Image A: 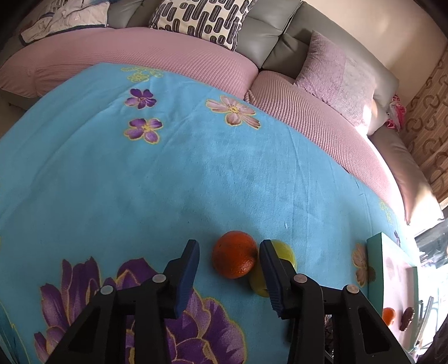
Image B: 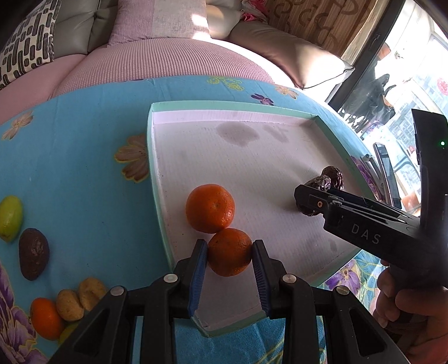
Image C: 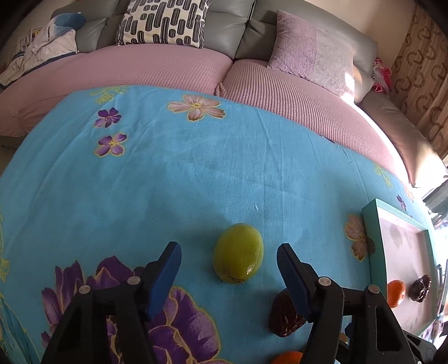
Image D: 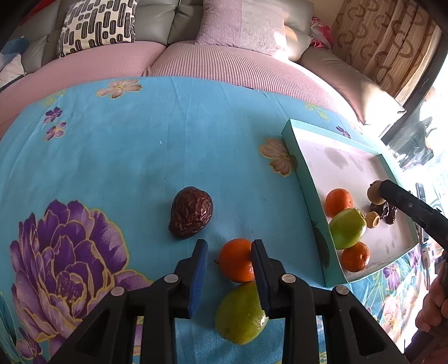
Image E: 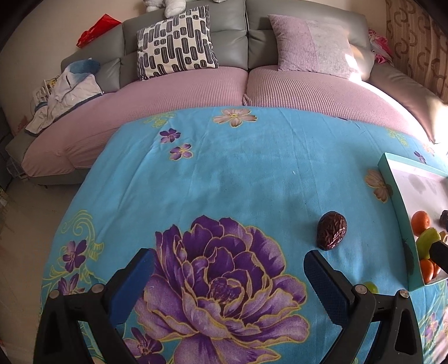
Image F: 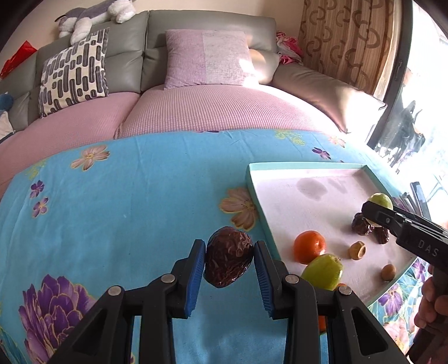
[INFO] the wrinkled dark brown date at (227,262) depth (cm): 10.8
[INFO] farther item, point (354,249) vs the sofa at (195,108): sofa at (195,108)
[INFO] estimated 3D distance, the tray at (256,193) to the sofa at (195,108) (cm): 35.9
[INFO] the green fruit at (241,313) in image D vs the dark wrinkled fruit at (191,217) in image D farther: dark wrinkled fruit
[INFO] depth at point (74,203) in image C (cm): 13.1
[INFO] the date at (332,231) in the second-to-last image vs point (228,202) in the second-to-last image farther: point (228,202) in the second-to-last image
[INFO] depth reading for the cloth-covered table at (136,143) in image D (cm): 19.7
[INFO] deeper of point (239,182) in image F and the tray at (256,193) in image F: point (239,182) in image F
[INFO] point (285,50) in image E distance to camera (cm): 59.5
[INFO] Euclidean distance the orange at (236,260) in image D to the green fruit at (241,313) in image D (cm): 3.8
